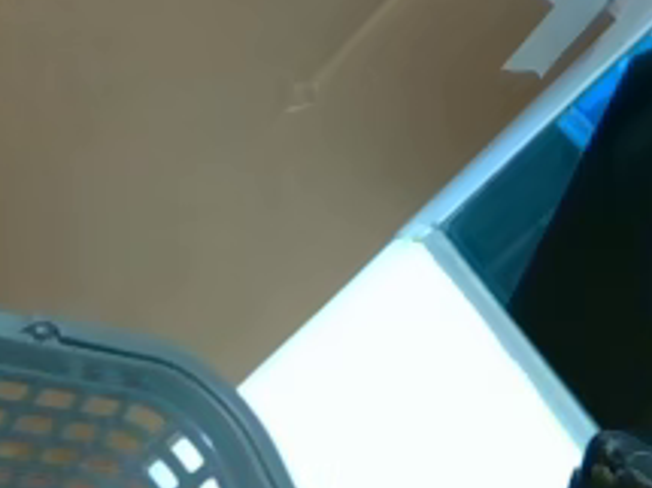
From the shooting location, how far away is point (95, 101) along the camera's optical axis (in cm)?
59.0

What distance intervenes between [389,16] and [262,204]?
6.91 inches

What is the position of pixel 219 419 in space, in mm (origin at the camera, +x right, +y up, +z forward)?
(-66, -105, 606)

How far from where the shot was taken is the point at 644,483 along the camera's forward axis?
9.1cm

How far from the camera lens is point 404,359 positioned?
34.68 inches

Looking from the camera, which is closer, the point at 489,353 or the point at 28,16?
the point at 28,16

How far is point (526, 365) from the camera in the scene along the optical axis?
83.0cm

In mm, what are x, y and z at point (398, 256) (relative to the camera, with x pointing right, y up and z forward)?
(59, -9, 888)

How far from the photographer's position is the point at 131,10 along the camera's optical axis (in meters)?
0.555

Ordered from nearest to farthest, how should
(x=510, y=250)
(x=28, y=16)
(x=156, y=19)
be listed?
(x=28, y=16) → (x=156, y=19) → (x=510, y=250)

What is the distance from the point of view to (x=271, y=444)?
61.1 centimetres

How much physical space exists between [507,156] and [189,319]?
1.000ft

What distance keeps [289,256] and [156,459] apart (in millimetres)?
250

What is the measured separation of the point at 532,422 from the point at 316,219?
225 millimetres

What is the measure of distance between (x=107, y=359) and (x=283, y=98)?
22.3 cm

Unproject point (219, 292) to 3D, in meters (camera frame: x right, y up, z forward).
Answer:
(-0.089, -0.039, 0.814)

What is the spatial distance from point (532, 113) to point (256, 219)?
0.833 feet

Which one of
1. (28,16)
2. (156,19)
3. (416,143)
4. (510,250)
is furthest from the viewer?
(510,250)

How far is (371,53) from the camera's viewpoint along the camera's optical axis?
68.9cm

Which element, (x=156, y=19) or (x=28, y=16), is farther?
(x=156, y=19)

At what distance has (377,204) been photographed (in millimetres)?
832

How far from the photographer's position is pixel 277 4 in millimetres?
610
